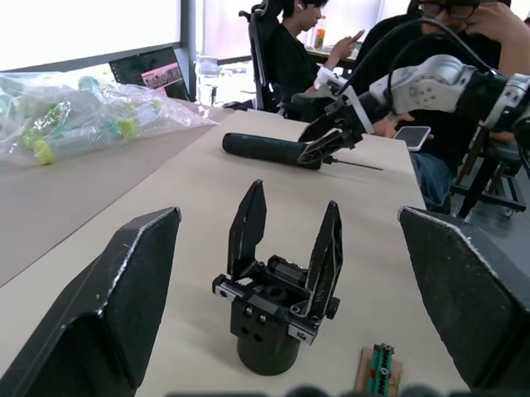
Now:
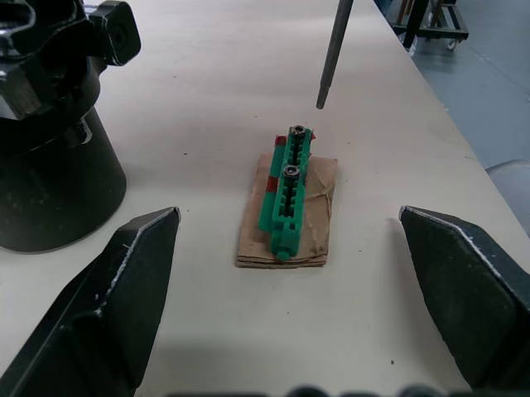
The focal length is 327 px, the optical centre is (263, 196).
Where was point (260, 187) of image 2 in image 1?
[362, 369]
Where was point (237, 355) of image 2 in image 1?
out of view
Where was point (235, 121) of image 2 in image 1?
[347, 318]
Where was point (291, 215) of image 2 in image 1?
[380, 393]
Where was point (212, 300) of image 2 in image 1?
out of view
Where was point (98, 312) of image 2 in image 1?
on the gripper
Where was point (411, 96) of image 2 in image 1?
hidden
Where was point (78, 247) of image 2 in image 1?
[276, 378]
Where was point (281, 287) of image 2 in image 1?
out of view
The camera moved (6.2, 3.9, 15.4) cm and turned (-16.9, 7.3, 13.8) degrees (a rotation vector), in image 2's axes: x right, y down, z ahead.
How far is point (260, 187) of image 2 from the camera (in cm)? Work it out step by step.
In image 1: (362, 369)
Lens distortion: small
Corrected for the turn = (362, 369) rotated by (16.9, -7.3, -13.8) degrees = (334, 237)
Shift in x = 334 - 260 = 74 px
Pixels from centre = 334 - 263 = 71 px
Depth = (focal length * move right - pixels from centre * move ahead) / shift = (327 * 6.2 - 71 * 15.4) / 74 = (2027.4 - 1093.4) / 74 = 934 / 74 = 12.6 cm
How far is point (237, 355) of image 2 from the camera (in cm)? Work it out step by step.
In image 1: out of view, so can't triangulate
Depth: about 8.3 cm
